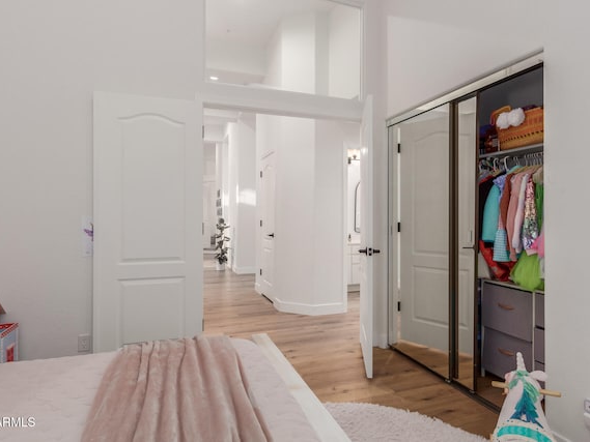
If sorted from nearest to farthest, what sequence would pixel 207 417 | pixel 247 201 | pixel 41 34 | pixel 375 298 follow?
1. pixel 207 417
2. pixel 41 34
3. pixel 375 298
4. pixel 247 201

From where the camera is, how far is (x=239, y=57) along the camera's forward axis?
328 centimetres

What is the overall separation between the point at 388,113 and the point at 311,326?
2.37 m

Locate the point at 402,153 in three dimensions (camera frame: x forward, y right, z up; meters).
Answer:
(3.18, 0.95, 0.60)

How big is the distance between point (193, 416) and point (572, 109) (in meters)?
2.17

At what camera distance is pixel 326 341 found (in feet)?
11.5

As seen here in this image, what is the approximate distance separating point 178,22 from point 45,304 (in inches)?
91.8

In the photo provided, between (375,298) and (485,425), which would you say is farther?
(375,298)

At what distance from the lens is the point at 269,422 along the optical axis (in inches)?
40.9

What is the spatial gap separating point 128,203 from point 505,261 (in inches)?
107

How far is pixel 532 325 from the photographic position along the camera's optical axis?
2.29 m

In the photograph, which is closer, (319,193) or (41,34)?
(41,34)

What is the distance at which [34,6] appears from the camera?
2.48m

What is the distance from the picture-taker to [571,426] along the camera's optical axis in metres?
1.80

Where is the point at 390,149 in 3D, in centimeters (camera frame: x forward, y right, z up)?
(336, 89, 67)

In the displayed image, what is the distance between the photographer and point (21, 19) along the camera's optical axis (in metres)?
2.45

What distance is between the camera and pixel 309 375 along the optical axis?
2737mm

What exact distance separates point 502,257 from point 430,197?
692mm

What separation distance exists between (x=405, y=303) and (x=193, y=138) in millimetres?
2251

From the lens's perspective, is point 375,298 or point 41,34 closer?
point 41,34

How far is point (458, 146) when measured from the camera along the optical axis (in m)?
2.56

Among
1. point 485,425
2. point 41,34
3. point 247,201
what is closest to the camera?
point 485,425

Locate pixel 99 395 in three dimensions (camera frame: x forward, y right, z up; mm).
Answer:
(1148, -629, -562)
